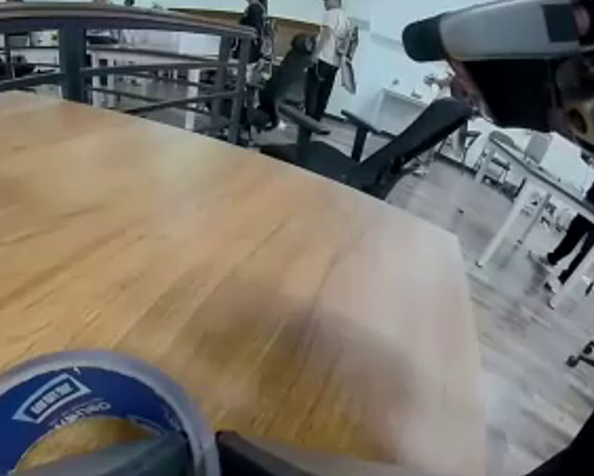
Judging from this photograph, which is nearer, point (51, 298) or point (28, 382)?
point (28, 382)

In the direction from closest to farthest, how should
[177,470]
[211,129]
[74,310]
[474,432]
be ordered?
[177,470], [74,310], [474,432], [211,129]

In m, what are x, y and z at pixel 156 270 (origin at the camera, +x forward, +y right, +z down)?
(0.206, -0.097, 0.022)

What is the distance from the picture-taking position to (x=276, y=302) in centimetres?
22.1

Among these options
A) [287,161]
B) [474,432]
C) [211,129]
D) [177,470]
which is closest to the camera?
[177,470]

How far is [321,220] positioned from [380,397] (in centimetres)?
20.8

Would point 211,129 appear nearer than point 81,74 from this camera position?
No

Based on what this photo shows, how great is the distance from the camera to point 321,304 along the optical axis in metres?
0.24

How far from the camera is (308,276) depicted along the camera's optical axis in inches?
10.20

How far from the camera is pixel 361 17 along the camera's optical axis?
14.265 ft

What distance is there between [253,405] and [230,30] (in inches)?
73.72

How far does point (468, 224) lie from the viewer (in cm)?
303.5

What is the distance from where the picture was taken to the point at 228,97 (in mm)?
2009

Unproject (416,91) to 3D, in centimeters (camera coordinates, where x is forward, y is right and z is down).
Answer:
(455.2, 174.9, -206.4)

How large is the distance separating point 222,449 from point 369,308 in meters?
0.18

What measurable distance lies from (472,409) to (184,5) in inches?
219.86

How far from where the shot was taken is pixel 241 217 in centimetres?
30.6

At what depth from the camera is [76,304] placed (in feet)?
0.51

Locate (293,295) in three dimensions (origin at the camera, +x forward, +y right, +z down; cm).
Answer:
(23.4, -0.1, 4.2)

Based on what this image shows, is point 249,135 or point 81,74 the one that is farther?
point 249,135

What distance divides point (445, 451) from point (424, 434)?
0.02 metres

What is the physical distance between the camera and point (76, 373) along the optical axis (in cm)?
9.9
